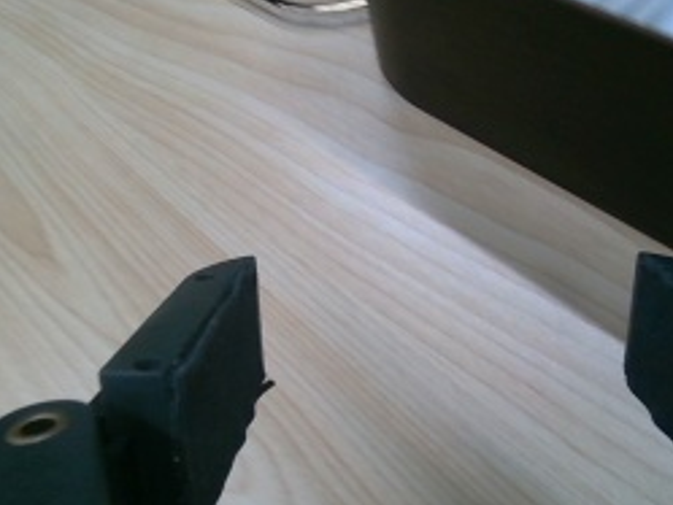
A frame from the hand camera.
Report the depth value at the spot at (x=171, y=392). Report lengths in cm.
6.7 cm
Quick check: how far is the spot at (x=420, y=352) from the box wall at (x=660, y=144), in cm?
7.8 cm
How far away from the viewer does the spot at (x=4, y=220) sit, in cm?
21.4 cm
